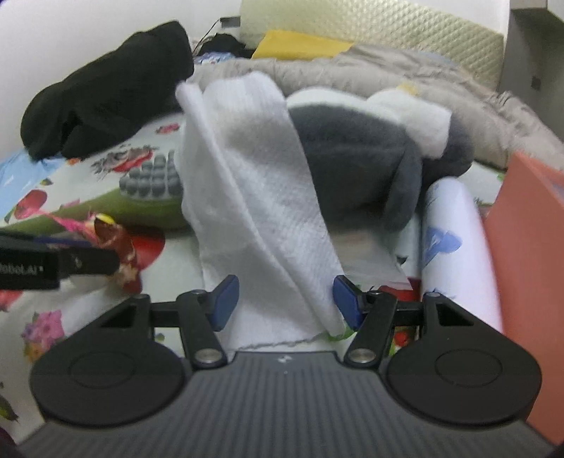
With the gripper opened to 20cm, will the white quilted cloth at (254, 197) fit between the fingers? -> Yes
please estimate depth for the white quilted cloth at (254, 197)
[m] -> The white quilted cloth at (254, 197) lies at roughly 0.162m from the camera.
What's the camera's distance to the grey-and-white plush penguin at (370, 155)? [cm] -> The range from the camera to the grey-and-white plush penguin at (370, 155) is 19.5cm.
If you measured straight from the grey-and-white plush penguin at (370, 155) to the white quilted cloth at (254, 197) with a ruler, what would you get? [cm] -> The white quilted cloth at (254, 197) lies at a distance from the grey-and-white plush penguin at (370, 155) of about 9.9cm.
